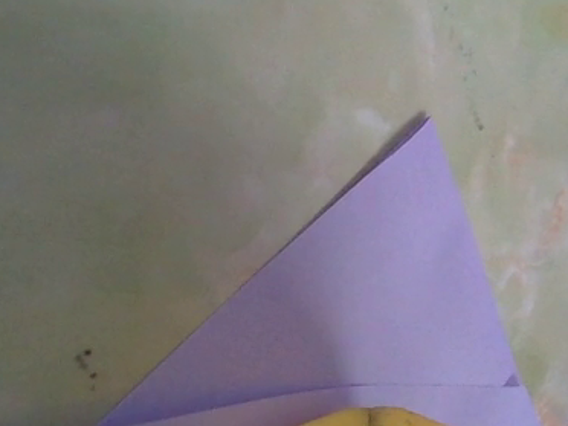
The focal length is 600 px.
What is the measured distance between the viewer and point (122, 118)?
0.207 feet

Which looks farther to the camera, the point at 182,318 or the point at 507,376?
the point at 507,376

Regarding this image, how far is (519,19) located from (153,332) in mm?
92

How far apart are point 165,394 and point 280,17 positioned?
0.05 m

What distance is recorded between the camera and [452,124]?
104mm

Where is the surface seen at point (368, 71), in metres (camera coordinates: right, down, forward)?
(0.012, -0.021, 0.087)

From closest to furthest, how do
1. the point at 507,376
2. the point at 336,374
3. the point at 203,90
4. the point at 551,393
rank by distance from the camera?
the point at 203,90 < the point at 336,374 < the point at 507,376 < the point at 551,393

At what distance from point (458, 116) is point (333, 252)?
3.8cm

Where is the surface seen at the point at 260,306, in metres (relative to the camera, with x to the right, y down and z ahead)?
(-0.003, 0.012, 0.080)

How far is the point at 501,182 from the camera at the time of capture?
12.0 centimetres

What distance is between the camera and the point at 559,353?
16.1cm

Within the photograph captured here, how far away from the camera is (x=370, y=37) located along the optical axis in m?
0.09

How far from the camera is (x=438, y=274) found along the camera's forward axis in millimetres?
107

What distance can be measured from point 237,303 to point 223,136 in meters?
0.02

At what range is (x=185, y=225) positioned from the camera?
0.07m

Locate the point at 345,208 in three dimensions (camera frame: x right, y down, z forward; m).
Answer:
(0.009, -0.001, 0.088)

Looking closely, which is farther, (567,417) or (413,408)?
(567,417)

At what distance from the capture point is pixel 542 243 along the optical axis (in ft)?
0.46

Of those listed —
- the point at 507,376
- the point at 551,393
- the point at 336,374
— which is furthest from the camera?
the point at 551,393

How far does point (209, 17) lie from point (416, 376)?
0.236ft

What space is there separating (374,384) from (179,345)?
0.130 ft

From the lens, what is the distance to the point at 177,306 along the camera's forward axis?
0.235ft
